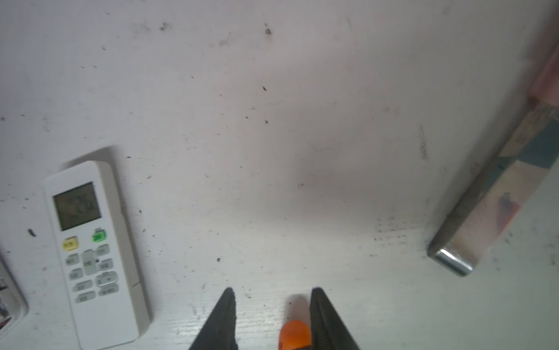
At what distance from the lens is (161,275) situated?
0.170m

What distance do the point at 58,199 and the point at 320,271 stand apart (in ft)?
0.674

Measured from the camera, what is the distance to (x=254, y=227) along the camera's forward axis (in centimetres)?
16.1

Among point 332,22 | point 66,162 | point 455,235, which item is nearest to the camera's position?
point 455,235

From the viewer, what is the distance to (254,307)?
0.528ft

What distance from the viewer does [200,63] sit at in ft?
0.549

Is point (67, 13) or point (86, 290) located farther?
point (67, 13)

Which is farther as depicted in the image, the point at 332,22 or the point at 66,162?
the point at 66,162

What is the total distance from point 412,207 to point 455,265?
3.7 centimetres

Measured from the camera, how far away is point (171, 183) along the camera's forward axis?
0.557 feet

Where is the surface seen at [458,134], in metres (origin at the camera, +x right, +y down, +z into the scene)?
(0.114, -0.024, 0.144)

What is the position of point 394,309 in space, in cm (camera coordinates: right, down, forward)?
(7.6, 8.3, 14.8)

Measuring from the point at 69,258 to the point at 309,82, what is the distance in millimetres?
217

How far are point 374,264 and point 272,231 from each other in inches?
2.82

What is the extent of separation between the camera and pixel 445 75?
145mm

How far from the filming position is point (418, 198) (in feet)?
0.482

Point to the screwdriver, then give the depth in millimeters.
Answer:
(293, 340), 141 millimeters

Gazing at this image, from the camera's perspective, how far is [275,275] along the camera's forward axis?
0.159m
